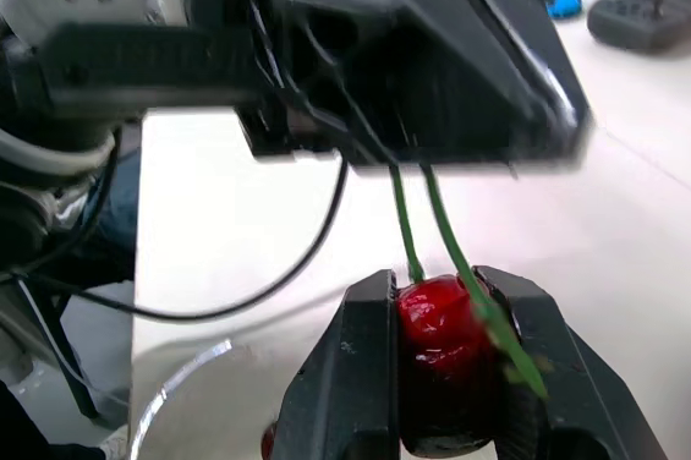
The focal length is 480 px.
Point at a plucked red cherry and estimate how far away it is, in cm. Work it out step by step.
Position in the image: (449, 376)
Endpoints: (447, 275), (451, 455)
Size in pixels = sqrt((451 - 447)^2 + (455 - 275)^2) = 180 px
True size ≈ 2.9 cm
Distance from the camera = focal length * true size / size in pixels = 480 * 2.9 / 180 = 7.7 cm
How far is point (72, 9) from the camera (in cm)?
16.0
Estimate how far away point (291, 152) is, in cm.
13.3
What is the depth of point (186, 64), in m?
0.113
